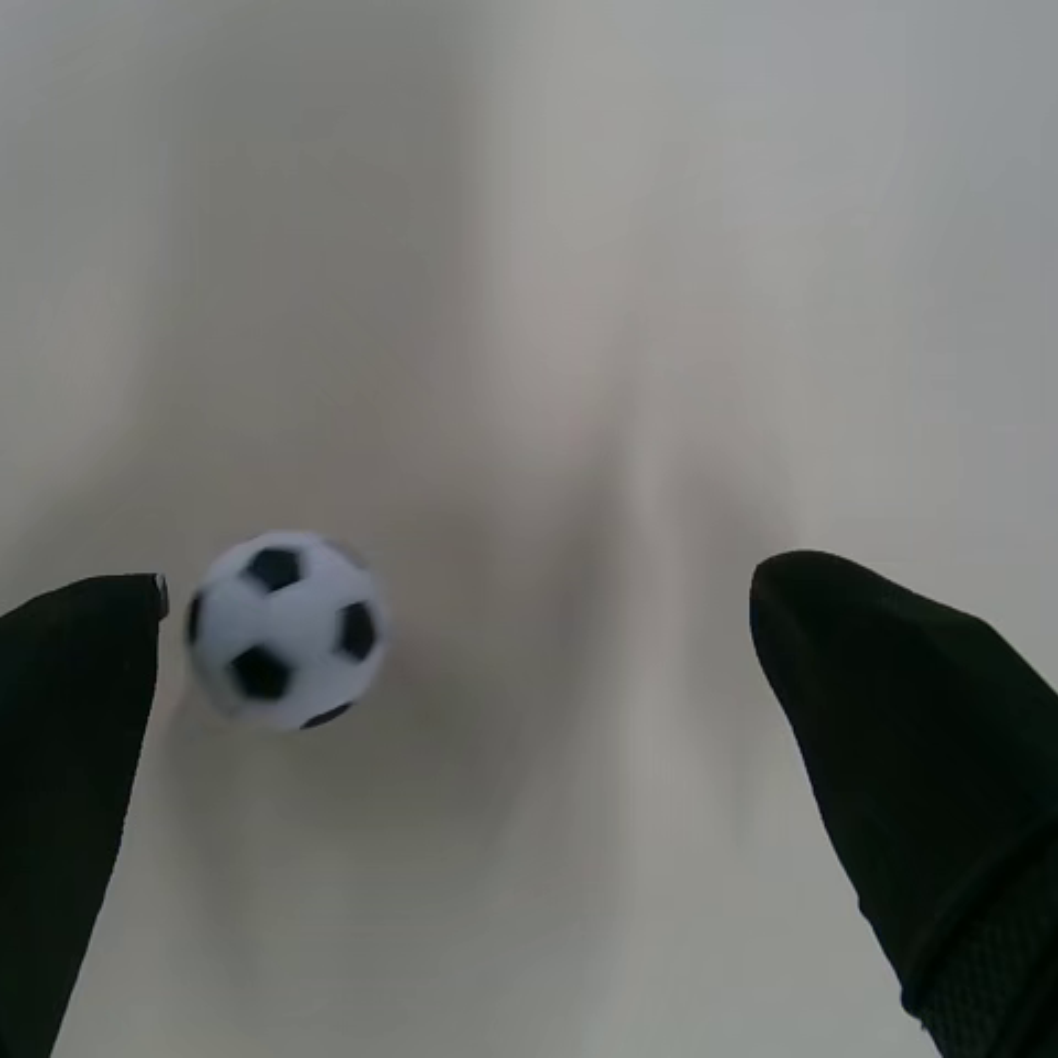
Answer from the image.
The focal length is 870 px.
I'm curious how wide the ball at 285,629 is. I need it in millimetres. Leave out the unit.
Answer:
22
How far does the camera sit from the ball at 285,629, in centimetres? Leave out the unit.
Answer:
9.1
